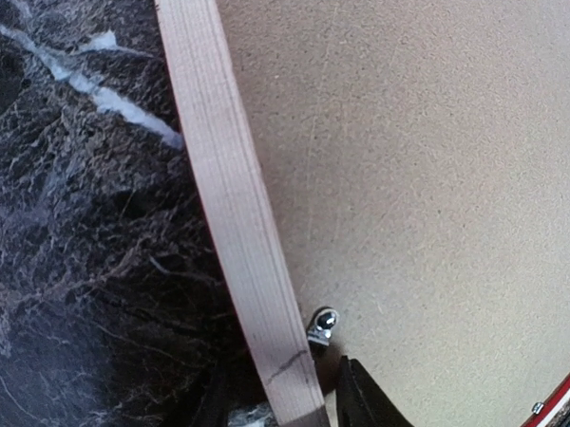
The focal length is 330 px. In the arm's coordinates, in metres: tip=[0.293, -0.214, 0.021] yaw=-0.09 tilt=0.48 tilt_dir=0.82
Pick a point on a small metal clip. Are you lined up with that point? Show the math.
Small metal clip: pixel (323, 324)
Going straight down, the gripper lands at: (282, 375)
Error right in the picture: about 0.015 m
Error up in the picture: about 0.014 m
Picture right, in the arm's axes = (cos(yaw), sin(yaw)) = (cos(-0.09), sin(-0.09)) = (0.996, -0.090)
Picture up, in the arm's axes = (-sin(yaw), cos(yaw)) = (0.090, 0.996)
Move = error right * picture right + error up * picture up = 0.015 * (0.996, -0.090) + 0.014 * (0.090, 0.996) = (0.016, 0.013) m
Target = tip + move = (0.293, -0.214) + (0.016, 0.013) = (0.309, -0.201) m
Distance to move = sqrt(0.016^2 + 0.013^2) = 0.021 m
Lined up (within 0.02 m)? 0.021 >= 0.02, so no
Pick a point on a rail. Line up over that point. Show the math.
Rail: pixel (226, 183)
Going straight down, the gripper lands at: (282, 375)
Error right in the picture: about -0.015 m
Error up in the picture: about 0.060 m
Picture right, in the arm's axes = (cos(yaw), sin(yaw)) = (cos(-0.09), sin(-0.09)) = (0.996, -0.090)
Picture up, in the arm's axes = (-sin(yaw), cos(yaw)) = (0.090, 0.996)
Move = error right * picture right + error up * picture up = -0.015 * (0.996, -0.090) + 0.060 * (0.090, 0.996) = (-0.010, 0.061) m
Target = tip + move = (0.293, -0.214) + (-0.010, 0.061) = (0.283, -0.153) m
Distance to move = sqrt((-0.010)^2 + 0.061^2) = 0.062 m
Lined up to begin with (within 0.02 m)? 0.062 >= 0.02, so no
